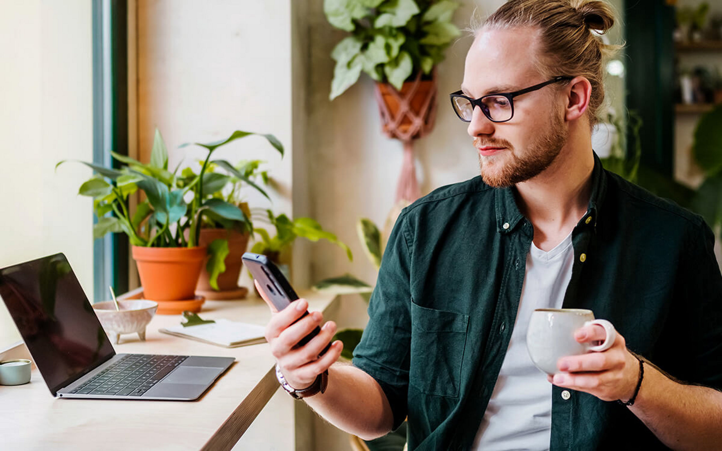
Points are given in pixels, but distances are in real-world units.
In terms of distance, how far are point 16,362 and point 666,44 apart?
8.74 feet

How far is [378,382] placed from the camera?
4.24ft

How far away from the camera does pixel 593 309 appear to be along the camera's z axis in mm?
1201

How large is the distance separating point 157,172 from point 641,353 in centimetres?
137

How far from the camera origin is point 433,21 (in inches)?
91.0

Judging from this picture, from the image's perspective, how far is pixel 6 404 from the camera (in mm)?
1121

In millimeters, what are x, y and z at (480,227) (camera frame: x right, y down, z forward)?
(241, 4, 1313)

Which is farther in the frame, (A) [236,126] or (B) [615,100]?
(B) [615,100]

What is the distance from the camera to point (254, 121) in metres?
2.26

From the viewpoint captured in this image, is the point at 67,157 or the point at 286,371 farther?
the point at 67,157

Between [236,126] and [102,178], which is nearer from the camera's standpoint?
[102,178]

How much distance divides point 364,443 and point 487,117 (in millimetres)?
1057

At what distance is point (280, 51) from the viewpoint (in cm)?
224

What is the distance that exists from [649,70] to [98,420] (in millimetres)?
2563

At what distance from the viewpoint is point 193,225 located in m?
1.90

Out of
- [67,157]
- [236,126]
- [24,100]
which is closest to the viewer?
[24,100]

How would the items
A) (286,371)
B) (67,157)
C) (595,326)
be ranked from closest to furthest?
(595,326) → (286,371) → (67,157)

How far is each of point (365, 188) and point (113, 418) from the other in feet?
5.35

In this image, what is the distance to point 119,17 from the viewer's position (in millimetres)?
2166

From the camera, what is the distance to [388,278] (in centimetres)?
133

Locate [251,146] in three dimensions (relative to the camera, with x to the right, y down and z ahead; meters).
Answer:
(-0.38, -0.27, 2.26)

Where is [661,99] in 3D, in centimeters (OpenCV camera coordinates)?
(127, -53, 274)

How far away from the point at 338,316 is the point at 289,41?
1071 millimetres
